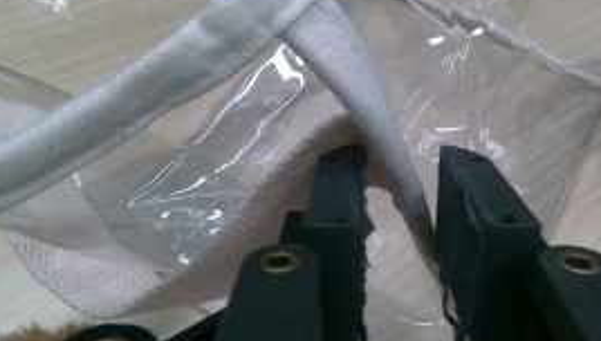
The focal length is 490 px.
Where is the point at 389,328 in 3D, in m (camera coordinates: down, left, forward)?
(0.075, -0.042, 0.229)

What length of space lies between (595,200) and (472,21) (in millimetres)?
149

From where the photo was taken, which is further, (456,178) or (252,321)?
(456,178)

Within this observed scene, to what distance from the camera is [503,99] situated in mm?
295

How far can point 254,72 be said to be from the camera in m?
0.308

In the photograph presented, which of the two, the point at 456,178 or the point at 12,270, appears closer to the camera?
the point at 456,178

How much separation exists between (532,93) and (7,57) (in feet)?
1.073

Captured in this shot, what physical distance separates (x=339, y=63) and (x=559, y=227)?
21.8 cm

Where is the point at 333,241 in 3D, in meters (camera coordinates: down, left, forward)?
(0.011, -0.005, 0.077)

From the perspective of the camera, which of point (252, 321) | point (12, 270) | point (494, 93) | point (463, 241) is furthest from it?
point (494, 93)

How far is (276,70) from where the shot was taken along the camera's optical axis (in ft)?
1.010

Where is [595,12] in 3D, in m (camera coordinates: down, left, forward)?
(-0.117, -0.218, 0.334)

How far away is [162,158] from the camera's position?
278 mm

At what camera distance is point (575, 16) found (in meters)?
0.332

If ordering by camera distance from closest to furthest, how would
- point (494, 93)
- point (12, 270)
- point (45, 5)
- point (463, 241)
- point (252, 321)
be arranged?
point (252, 321) → point (463, 241) → point (12, 270) → point (494, 93) → point (45, 5)

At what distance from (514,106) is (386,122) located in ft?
0.767

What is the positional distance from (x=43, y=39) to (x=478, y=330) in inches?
12.94

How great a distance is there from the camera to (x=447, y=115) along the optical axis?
0.951 ft

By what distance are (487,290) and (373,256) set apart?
17.2 cm

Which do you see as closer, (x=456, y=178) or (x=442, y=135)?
(x=456, y=178)

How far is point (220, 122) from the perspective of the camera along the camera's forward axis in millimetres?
291

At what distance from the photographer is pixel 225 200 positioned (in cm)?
26.5

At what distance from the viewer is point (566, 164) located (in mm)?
271
